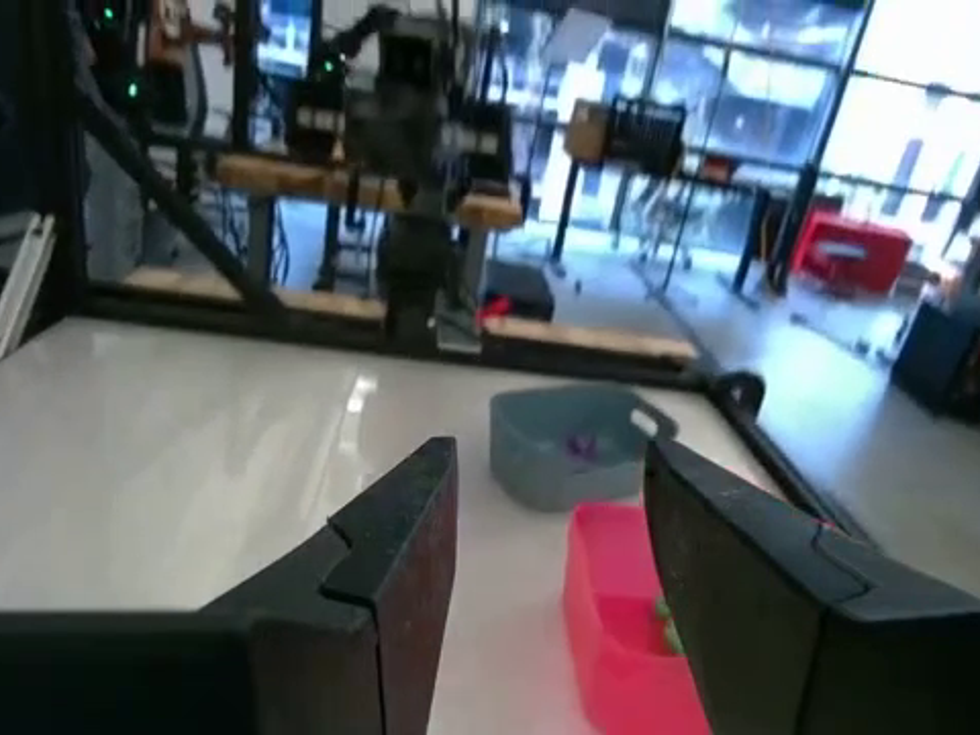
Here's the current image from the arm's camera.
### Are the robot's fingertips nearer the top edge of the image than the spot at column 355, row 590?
yes

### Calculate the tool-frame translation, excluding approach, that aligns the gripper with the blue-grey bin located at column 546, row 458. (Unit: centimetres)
2.0 centimetres right, 18.8 centimetres down

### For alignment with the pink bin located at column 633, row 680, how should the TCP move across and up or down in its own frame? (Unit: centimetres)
5.2 centimetres right, 20.1 centimetres down

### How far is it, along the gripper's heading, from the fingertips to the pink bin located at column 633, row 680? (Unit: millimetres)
154 millimetres

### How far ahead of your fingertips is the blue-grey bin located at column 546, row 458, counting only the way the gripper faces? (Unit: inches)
14.2 inches

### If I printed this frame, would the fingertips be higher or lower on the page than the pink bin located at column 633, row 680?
higher

